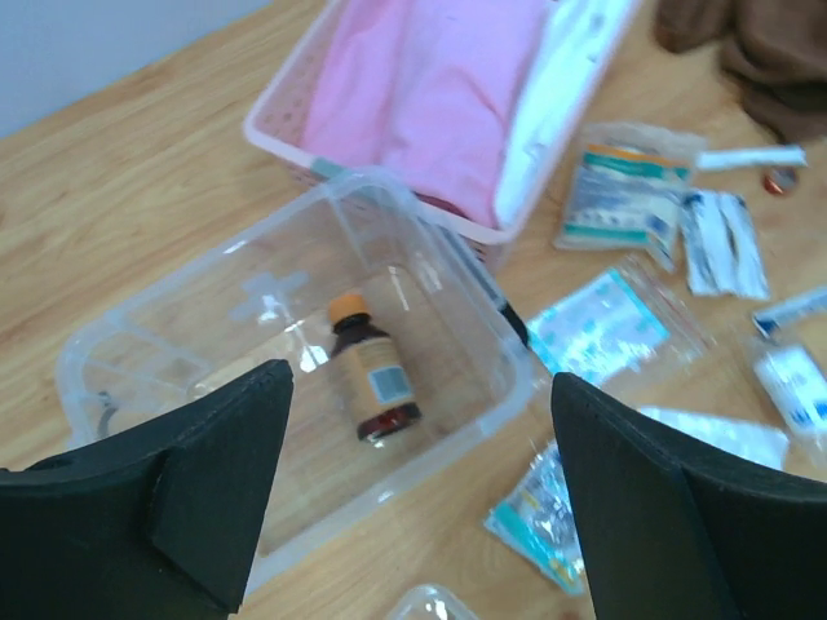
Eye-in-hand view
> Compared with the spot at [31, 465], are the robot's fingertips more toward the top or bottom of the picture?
The robot's fingertips are nearer the top of the picture than the spot at [31, 465].
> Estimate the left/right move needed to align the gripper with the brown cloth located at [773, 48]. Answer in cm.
For the brown cloth located at [773, 48]: 27.4 cm to the right.
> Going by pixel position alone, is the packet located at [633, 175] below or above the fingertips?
In the photo, the packet located at [633, 175] is above the fingertips.
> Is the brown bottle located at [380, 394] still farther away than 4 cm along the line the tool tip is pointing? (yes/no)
Yes
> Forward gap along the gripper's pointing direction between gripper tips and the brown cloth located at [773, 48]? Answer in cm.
Close to 34.2 cm.
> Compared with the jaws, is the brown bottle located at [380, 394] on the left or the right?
Left, I think.
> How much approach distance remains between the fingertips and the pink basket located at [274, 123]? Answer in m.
Around 0.266 m to go.
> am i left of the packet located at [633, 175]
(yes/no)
Yes
